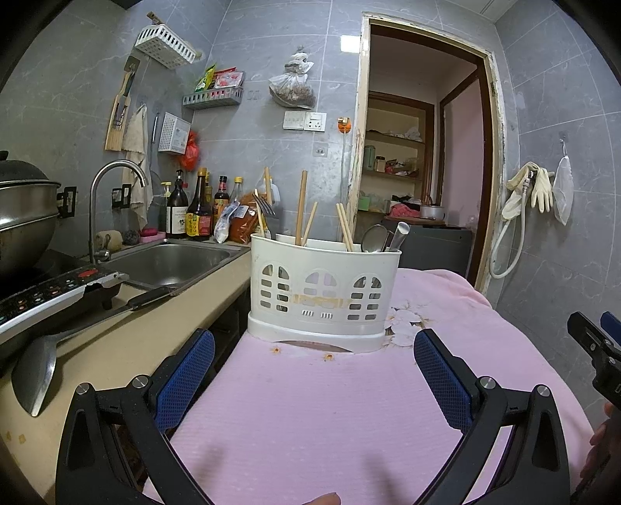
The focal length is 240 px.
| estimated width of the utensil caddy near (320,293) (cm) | 17.4 |
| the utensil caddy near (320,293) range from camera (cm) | 26.8 |
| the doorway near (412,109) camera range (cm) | 185.1 |
